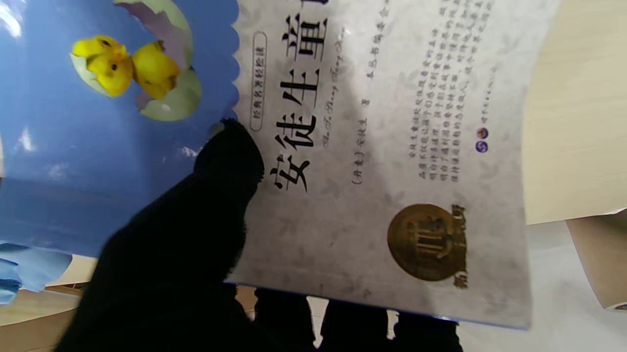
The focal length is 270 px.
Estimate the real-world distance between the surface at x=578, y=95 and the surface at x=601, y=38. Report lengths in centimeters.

4.6 cm

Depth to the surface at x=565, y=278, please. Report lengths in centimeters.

44.1 cm

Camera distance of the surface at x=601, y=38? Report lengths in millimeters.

129 mm

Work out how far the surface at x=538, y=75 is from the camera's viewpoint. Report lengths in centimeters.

14.8 cm

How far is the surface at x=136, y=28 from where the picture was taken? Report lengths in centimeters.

9.6 cm

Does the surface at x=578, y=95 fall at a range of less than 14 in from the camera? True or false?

True

